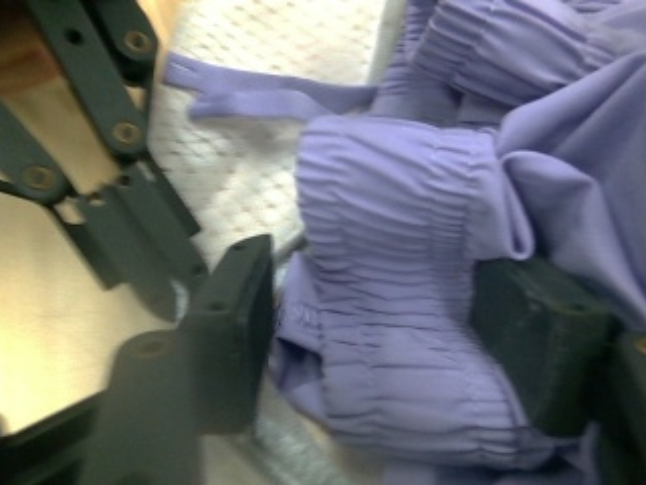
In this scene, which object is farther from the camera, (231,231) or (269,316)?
(231,231)

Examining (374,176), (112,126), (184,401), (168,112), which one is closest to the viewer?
(184,401)

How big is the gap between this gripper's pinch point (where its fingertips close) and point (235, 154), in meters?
0.062

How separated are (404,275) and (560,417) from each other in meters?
0.036

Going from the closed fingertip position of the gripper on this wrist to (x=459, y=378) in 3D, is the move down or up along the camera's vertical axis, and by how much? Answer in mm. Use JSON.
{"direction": "down", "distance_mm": 19}

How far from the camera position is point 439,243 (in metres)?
0.083

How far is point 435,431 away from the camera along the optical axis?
0.255 feet

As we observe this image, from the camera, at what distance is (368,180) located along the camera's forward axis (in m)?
0.080

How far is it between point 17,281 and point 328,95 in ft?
0.402

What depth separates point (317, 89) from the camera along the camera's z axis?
0.470ft

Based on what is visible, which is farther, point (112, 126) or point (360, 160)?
point (112, 126)

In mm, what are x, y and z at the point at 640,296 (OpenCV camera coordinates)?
(54, 9, 73)

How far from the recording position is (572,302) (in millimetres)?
68

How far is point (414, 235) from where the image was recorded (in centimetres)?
8.2

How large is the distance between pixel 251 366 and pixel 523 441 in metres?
0.049

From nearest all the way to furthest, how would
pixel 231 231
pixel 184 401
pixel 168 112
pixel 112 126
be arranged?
pixel 184 401 < pixel 112 126 < pixel 231 231 < pixel 168 112

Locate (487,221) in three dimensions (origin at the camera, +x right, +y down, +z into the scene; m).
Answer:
(0.030, -0.004, 0.078)

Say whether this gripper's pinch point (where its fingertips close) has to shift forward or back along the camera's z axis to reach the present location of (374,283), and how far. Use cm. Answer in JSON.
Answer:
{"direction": "back", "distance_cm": 2.3}

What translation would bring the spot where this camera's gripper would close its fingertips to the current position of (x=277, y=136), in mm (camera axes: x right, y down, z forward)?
(-27, -41, 30)

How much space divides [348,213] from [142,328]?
7.5 centimetres

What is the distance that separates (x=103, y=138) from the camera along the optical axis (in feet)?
0.350

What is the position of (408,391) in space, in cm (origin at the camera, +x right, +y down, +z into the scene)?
(1.6, 2.7, 8.0)

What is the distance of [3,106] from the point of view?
0.096 meters

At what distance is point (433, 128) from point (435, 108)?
0.079 ft

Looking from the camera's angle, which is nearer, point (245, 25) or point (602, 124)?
point (602, 124)

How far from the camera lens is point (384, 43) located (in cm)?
15.1

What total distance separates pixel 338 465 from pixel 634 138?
0.083 meters
